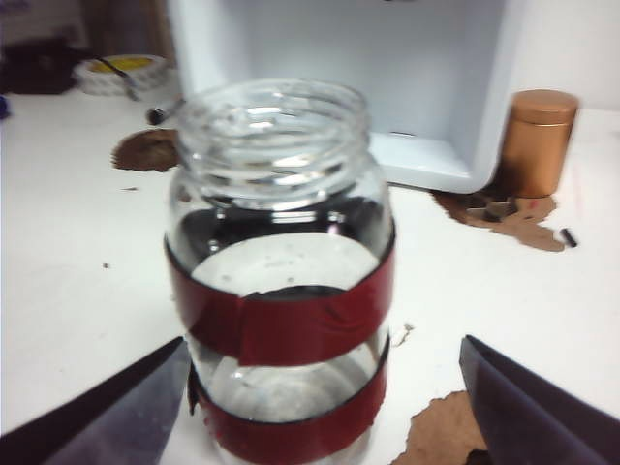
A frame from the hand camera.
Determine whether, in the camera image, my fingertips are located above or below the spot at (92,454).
Above.

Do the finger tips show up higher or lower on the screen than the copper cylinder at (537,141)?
Lower.

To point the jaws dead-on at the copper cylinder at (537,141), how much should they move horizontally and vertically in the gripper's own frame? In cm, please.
Right: 15.7 cm, down: 2.5 cm.

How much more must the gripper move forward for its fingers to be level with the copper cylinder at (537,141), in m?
0.234 m.

